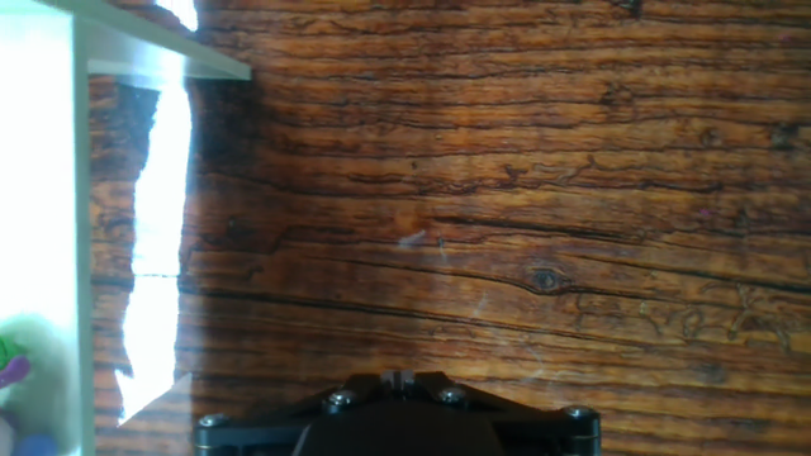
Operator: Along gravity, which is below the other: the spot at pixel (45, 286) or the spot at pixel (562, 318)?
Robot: the spot at pixel (562, 318)
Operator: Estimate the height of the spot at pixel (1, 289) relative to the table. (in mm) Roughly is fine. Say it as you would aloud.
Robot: two hundred sixty-four millimetres
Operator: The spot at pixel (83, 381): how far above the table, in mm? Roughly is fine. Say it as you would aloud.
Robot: two hundred fifty-nine millimetres
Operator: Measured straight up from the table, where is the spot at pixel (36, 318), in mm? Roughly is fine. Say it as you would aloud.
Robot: two hundred sixty-four millimetres
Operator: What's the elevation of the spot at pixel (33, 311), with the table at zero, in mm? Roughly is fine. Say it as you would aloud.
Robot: two hundred sixty-four millimetres
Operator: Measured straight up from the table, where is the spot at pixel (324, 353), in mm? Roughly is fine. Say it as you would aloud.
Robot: zero millimetres
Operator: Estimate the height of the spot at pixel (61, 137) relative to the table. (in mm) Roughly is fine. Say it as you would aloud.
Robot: two hundred sixty-three millimetres
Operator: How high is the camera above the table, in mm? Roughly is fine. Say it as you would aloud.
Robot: five hundred eighteen millimetres
